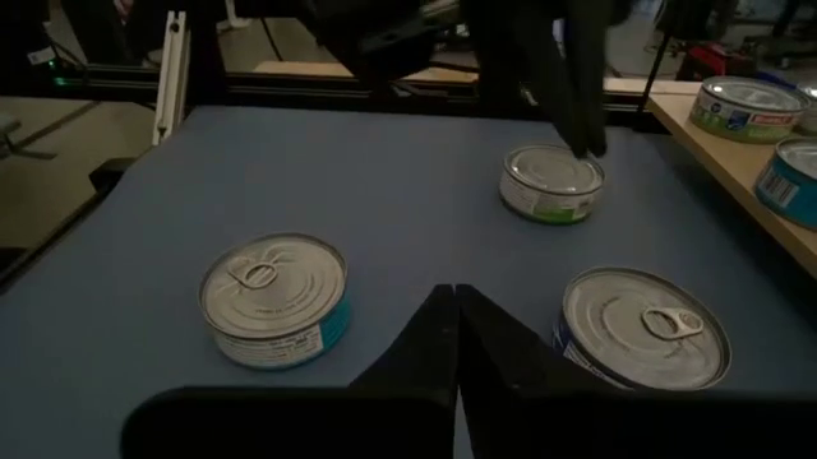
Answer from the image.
**Question:** How far to go forward till I'm level with the pull-tab lid at x=543, y=165 (centimetres)? No need to be exact.
**Answer:** 26 centimetres

**Question:** Does the end effector need a leftward or rightward shift to align with the pull-tab lid at x=543, y=165?
**Answer:** right

**Question:** How far sideways must you move the gripper to be aligned with the blue-labelled tin at x=787, y=180 (centimetres)? No need to be exact.
**Answer:** 25 centimetres to the right

**Question:** Tool tip moves 40 centimetres along its heading. Still short of the blue-labelled tin at x=787, y=180 afterwards? Write 1 for yes and 0 for no.
**Answer:** 0

